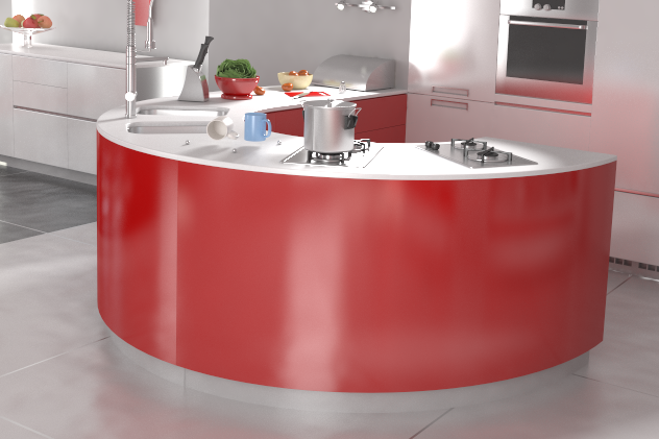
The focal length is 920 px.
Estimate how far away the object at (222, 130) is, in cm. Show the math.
Endpoints: (207, 133), (238, 133)
Physical span ~ 11.8 cm
Span in the image = 238 - 207 = 31 px
Distance from the camera = focal length * physical span / span in the image = 920 * 11.8 / 31 = 350.2 cm
